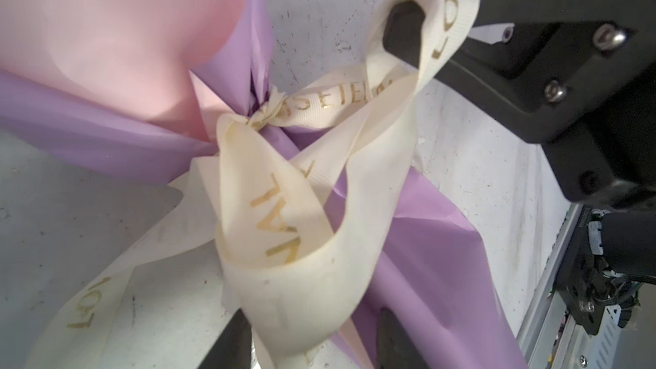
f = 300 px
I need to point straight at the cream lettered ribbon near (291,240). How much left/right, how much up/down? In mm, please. 6mm to the left and 40mm up to line up with the cream lettered ribbon near (291,240).
